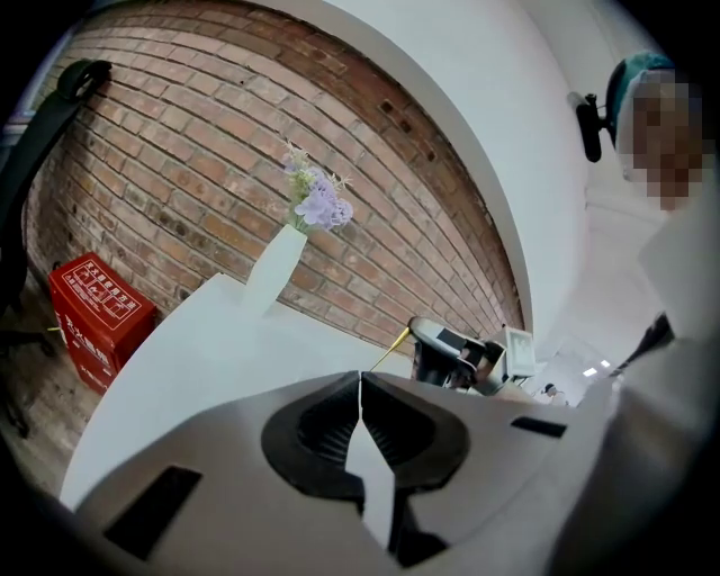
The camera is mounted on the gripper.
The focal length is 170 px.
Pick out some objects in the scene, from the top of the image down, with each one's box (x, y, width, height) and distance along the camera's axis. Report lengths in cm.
1. purple flower: [282, 153, 18, 21]; 23.3 cm
2. purple flower: [307, 168, 29, 32]; 25.3 cm
3. purple flower: [295, 188, 41, 42]; 25.1 cm
4. purple flower: [331, 199, 22, 27]; 28.5 cm
5. white vase: [241, 224, 66, 96]; 31.5 cm

